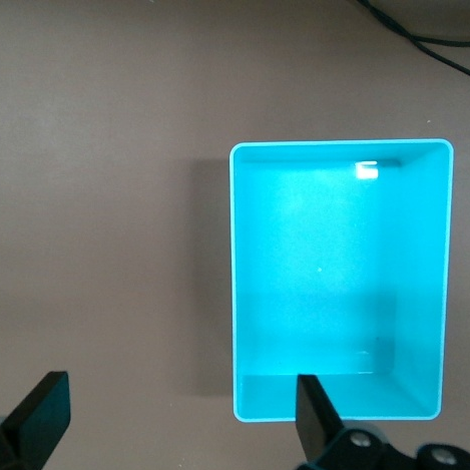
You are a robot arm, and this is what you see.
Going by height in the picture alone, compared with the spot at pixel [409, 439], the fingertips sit higher.
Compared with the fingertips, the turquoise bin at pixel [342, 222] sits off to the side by 19.0 cm right.
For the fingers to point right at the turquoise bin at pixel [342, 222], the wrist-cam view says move up.
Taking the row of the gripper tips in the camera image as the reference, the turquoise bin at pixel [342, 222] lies above it.
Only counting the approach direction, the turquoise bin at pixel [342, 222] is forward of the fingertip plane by 36.5 cm.
